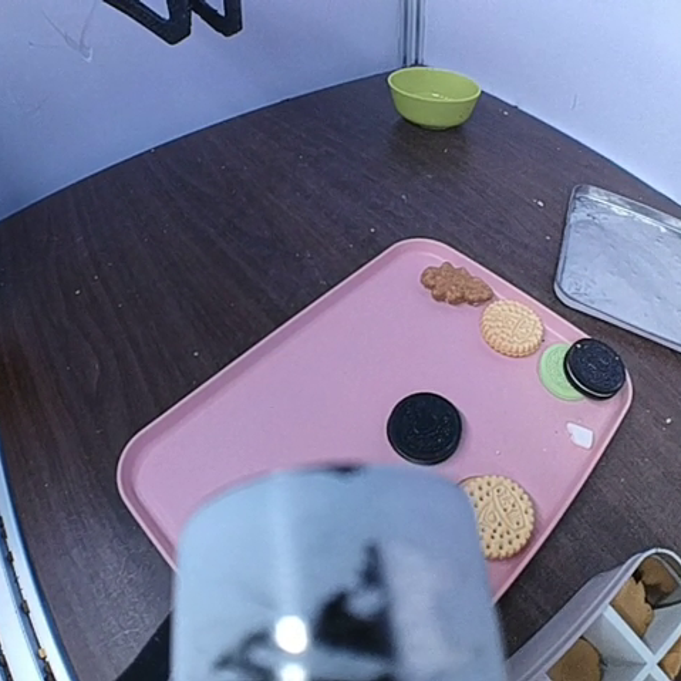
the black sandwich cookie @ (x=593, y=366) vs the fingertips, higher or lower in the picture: Higher.
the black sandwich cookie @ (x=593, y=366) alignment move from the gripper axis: 0.197 m to the right; 0.044 m down.
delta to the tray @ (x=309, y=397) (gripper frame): 0.005 m to the right; 0.074 m down; 0.209 m forward.
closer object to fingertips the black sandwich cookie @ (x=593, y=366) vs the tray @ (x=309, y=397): The tray.
